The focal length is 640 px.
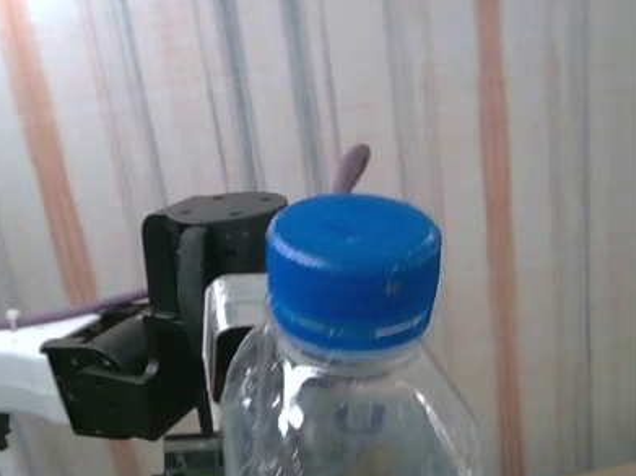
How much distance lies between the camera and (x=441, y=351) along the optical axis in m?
0.856

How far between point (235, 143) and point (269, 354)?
632 millimetres

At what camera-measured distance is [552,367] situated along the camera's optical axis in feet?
2.948

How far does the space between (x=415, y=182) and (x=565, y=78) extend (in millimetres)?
215

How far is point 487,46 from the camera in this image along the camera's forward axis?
0.781 metres

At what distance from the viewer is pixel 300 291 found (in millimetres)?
110

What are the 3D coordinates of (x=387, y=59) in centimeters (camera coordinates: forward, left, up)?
(75.8, -7.8, 20.3)

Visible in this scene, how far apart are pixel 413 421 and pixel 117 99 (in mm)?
655

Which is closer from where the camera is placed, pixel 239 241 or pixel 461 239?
pixel 239 241

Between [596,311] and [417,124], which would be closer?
[417,124]

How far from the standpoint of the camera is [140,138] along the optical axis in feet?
2.337

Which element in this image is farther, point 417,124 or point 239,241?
point 417,124

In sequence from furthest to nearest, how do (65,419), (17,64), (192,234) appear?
(17,64), (65,419), (192,234)

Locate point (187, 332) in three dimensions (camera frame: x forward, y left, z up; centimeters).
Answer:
(30.1, 6.3, -4.5)

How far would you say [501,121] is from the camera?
805 millimetres

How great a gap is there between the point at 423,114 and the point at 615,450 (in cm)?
57.4

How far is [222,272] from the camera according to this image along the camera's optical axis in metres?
0.279

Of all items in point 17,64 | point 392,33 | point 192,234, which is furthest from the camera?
point 392,33

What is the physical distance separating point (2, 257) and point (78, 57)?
0.242 metres

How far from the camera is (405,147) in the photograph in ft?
2.577

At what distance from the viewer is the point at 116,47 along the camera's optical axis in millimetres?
687

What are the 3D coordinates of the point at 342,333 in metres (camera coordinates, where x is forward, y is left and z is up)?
(0.111, -0.004, -0.017)
